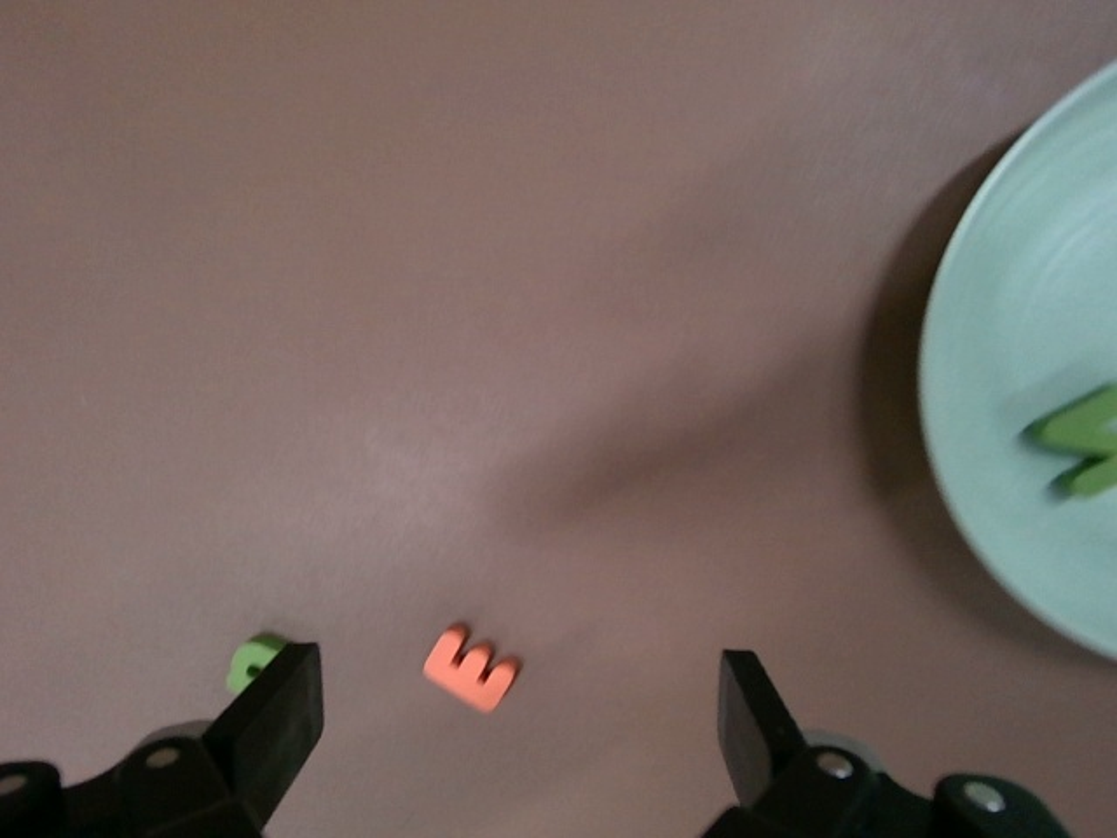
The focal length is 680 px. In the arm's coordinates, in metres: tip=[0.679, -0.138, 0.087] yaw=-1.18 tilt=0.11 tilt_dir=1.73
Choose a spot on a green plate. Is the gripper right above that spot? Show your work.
Green plate: at (1011, 418)
Where the gripper would land: (562, 576)
Offset right in the picture ≈ 0.155 m
Offset up in the picture ≈ 0.057 m
Picture right, in the arm's axes = (cos(yaw), sin(yaw)) = (cos(-1.18), sin(-1.18)) = (0.381, -0.925)
Picture up, in the arm's axes = (-sin(yaw), cos(yaw)) = (0.925, 0.381)
Move = offset right * picture right + offset up * picture up = 0.155 * (0.381, -0.925) + 0.057 * (0.925, 0.381) = (0.112, -0.122) m
Goal = tip + move = (0.679, -0.138) + (0.112, -0.122) = (0.791, -0.260) m
Distance to move = sqrt(0.112^2 + (-0.122)^2) = 0.166 m
Lined up (within 0.02 m)? 0.166 >= 0.02, so no
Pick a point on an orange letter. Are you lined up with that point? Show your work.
Orange letter: at (473, 669)
Where the gripper would land: (562, 576)
Offset right in the picture ≈ -0.033 m
Offset up in the picture ≈ -0.034 m
Picture right, in the arm's axes = (cos(yaw), sin(yaw)) = (cos(-1.18), sin(-1.18)) = (0.381, -0.925)
Picture up, in the arm's axes = (-sin(yaw), cos(yaw)) = (0.925, 0.381)
Move = offset right * picture right + offset up * picture up = -0.033 * (0.381, -0.925) + (-0.034) * (0.925, 0.381) = (-0.044, 0.018) m
Goal = tip + move = (0.679, -0.138) + (-0.044, 0.018) = (0.635, -0.120) m
Distance to move = sqrt((-0.044)^2 + 0.018^2) = 0.048 m
Lined up (within 0.02 m)? 0.048 >= 0.02, so no
